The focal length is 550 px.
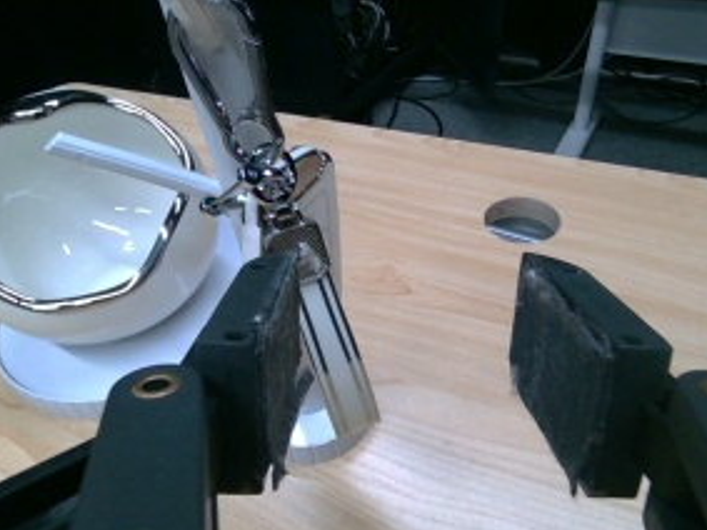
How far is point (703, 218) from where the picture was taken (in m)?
0.34

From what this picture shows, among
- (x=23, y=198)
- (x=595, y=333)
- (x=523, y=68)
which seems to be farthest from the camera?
(x=523, y=68)

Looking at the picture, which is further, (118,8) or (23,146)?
(118,8)

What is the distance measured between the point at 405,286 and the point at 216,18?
0.22m

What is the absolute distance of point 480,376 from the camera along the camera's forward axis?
0.28 meters

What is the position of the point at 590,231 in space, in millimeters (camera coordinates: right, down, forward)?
(154, -22, 349)

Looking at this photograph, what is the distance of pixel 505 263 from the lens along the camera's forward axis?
1.098 ft

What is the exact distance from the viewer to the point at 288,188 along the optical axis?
0.15 metres

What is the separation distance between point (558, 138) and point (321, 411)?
61.05 inches

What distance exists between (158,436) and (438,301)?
0.27 metres

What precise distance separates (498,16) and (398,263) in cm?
129.4

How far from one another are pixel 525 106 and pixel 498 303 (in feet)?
5.34

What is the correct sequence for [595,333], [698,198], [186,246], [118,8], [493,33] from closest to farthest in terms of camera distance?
[595,333], [186,246], [698,198], [118,8], [493,33]

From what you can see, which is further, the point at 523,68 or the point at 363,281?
the point at 523,68

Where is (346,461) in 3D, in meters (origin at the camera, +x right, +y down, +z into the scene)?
(-0.003, 0.091, 0.251)

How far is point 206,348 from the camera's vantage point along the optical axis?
7.4 cm

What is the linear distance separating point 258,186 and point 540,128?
5.513 ft

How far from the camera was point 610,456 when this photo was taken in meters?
0.07

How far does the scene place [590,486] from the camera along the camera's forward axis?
0.251 ft

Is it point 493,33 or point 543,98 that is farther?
point 543,98

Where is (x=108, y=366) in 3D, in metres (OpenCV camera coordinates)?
(-0.131, 0.055, 0.293)

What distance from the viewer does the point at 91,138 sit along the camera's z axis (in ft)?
0.98

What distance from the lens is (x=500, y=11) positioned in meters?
1.40
